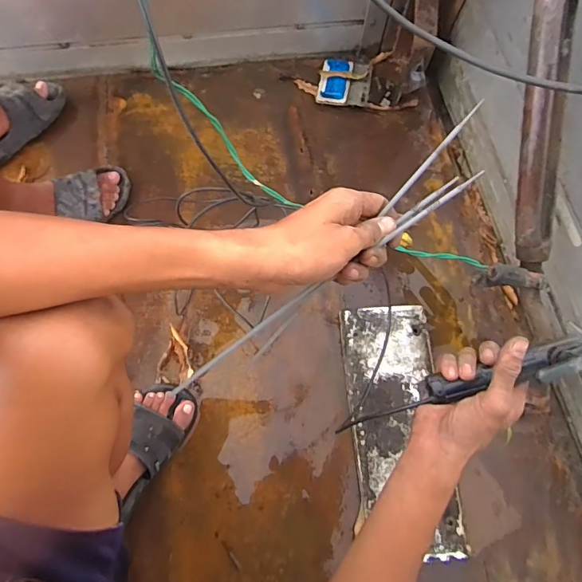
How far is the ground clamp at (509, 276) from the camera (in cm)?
63.2
